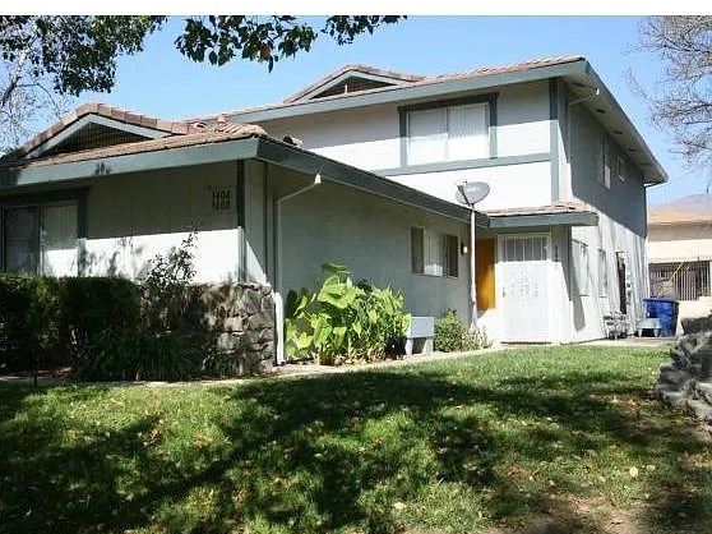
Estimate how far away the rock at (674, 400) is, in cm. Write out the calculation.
Opposite edges: (657, 396), (688, 400)
Physical span ≈ 24.1 cm
Span in pixels = √((688 − 657)² + (400 − 396)²) = 31 px
Focal length ≈ 780 px
Distance from the camera = focal length × physical span / span in pixels = 780 × 24.1 / 31 = 606.4 cm
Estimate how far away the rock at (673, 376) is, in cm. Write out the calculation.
Opposite edges: (658, 375), (690, 378)
Physical span ≈ 26.0 cm
Span in pixels = √((690 − 658)² + (378 − 375)²) = 32 px
Distance from the camera = focal length × physical span / span in pixels = 780 × 26.0 / 32 = 633.8 cm
